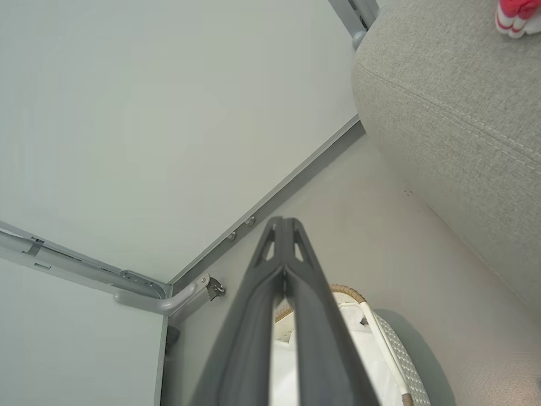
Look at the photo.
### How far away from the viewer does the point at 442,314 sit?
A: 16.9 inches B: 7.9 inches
A

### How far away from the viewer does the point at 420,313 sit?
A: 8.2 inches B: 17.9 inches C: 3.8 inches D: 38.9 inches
B

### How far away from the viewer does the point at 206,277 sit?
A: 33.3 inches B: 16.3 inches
A

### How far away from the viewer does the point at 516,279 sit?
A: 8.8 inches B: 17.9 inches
A

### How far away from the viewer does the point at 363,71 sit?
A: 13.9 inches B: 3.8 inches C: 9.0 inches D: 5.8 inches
A

